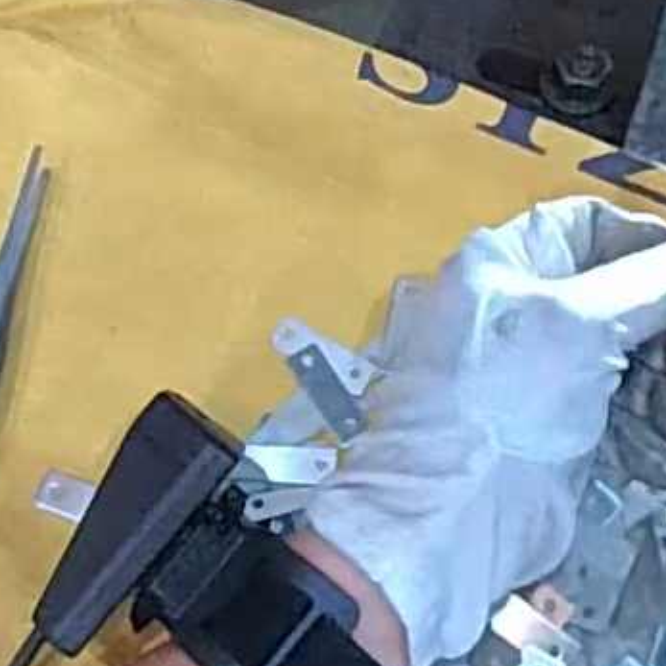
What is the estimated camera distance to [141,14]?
408mm

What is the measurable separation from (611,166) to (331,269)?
0.335 feet

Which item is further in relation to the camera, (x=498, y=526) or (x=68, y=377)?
(x=68, y=377)

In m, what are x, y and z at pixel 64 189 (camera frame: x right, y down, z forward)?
(-0.094, -0.051, 0.388)

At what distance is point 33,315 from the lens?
0.372 m

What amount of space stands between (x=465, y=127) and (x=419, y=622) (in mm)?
192

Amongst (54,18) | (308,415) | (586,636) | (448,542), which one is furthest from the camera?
(54,18)

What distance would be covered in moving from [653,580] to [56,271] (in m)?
0.213

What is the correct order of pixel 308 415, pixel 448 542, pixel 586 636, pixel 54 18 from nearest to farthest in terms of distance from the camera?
pixel 448 542 < pixel 586 636 < pixel 308 415 < pixel 54 18

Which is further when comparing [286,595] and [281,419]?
[281,419]

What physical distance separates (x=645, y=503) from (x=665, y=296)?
7.7 centimetres

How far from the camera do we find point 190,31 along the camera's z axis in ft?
1.339

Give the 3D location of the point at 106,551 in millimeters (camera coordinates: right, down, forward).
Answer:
(-60, 58, 296)

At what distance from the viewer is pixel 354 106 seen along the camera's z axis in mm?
401

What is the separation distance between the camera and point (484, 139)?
0.396 m

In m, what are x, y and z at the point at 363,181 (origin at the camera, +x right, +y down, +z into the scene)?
(0.011, -0.054, 0.398)

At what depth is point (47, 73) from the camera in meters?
0.395

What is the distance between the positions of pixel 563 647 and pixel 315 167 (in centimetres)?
17.9

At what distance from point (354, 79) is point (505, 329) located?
155 mm

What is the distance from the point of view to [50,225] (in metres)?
0.384

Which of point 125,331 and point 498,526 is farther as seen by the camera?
point 125,331

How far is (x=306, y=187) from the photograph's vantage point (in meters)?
0.398

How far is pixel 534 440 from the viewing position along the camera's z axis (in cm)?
27.3
